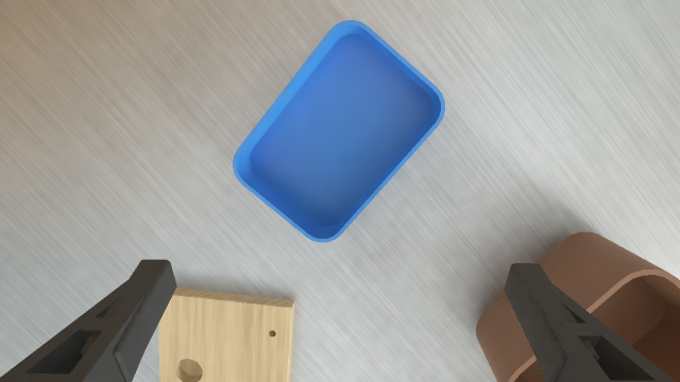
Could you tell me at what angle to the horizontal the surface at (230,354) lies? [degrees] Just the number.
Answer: 0
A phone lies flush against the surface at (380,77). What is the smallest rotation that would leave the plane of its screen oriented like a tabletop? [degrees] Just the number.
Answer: 0
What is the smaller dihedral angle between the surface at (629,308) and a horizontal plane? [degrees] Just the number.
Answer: 0
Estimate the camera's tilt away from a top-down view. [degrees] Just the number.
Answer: 12
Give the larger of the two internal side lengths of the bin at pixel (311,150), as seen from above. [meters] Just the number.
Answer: 0.089
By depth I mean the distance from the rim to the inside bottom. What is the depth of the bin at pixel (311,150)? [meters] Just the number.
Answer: 0.022
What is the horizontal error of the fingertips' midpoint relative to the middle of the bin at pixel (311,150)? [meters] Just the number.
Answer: 0.028
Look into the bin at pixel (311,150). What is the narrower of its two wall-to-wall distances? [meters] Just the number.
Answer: 0.060
